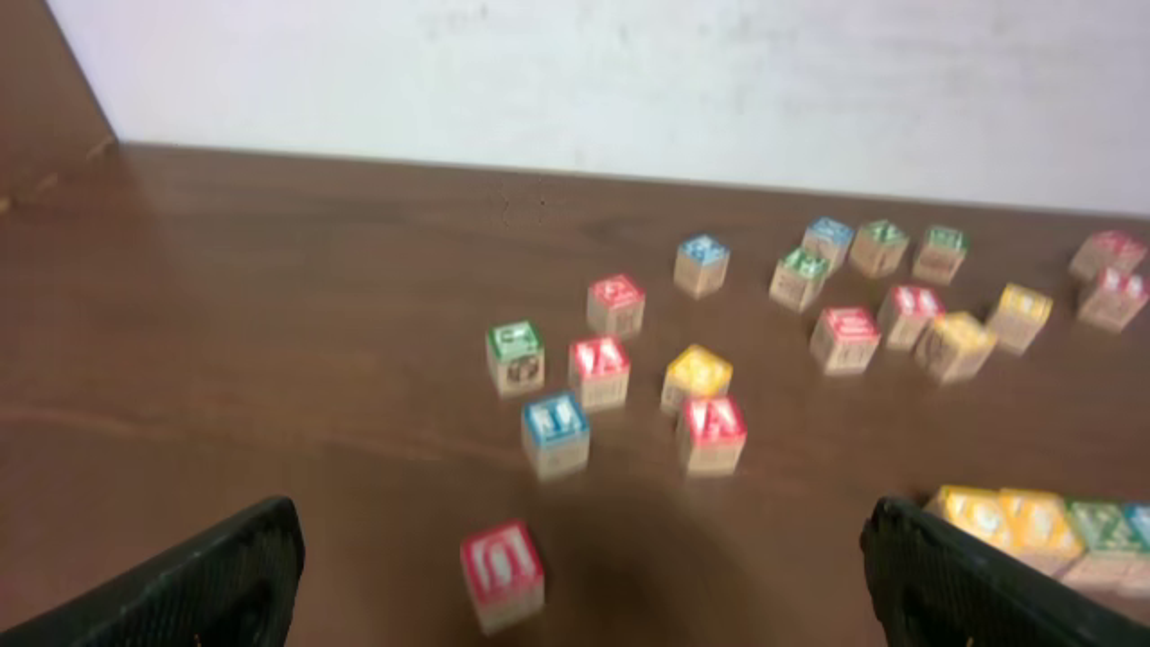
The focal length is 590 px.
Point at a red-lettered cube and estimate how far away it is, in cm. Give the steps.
Pixel: (496, 554)
Edges: (469, 589), (540, 563)
Size in the image = sqrt((540 - 469)^2 + (589 - 563)^2) = 76 px
Physical size ≈ 3.2 cm
Distance = focal length * physical size / size in the image = 590 * 3.2 / 76 = 24.8 cm
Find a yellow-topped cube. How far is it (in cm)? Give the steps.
Pixel: (701, 371)
Edges: (666, 373), (724, 392)
Size in the image = sqrt((724 - 666)^2 + (392 - 373)^2) = 61 px
Physical size ≈ 3.5 cm
Distance = focal length * physical size / size in the image = 590 * 3.5 / 61 = 33.9 cm
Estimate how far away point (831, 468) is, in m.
0.34
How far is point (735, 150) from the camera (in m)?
0.56
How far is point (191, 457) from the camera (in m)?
0.33
